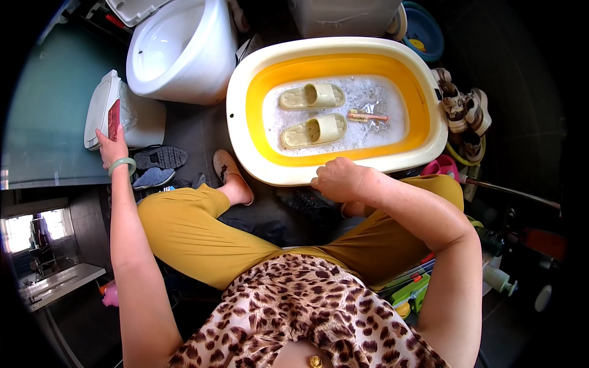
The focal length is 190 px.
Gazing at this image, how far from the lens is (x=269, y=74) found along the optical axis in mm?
587

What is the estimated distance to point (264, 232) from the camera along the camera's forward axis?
2.203 feet

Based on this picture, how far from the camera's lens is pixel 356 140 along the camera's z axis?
67.5 centimetres

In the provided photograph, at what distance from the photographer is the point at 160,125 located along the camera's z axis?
740 millimetres

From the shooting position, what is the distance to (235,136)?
1.776 ft

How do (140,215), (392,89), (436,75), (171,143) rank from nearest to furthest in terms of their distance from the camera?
1. (140,215)
2. (436,75)
3. (392,89)
4. (171,143)

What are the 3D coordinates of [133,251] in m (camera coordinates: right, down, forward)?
(-0.255, 0.113, 0.221)

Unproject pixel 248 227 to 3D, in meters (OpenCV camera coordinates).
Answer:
(-0.146, 0.171, 0.706)

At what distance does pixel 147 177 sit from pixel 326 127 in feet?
2.544

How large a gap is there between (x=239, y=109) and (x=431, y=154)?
2.130ft

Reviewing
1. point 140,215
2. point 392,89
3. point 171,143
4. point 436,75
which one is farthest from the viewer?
point 171,143

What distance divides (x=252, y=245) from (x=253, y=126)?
429 millimetres

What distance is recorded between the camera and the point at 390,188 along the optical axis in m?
0.255

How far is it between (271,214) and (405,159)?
51.9cm

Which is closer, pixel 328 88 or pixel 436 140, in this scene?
pixel 436 140

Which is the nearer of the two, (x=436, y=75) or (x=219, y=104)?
(x=436, y=75)

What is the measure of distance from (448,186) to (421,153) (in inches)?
10.96

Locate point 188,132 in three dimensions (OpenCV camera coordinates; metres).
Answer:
(-0.449, -0.230, 0.758)

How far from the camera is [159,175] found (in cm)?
67.7

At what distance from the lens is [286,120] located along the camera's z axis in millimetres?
694

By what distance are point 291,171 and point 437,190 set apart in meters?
0.377

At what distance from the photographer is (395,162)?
0.484 metres
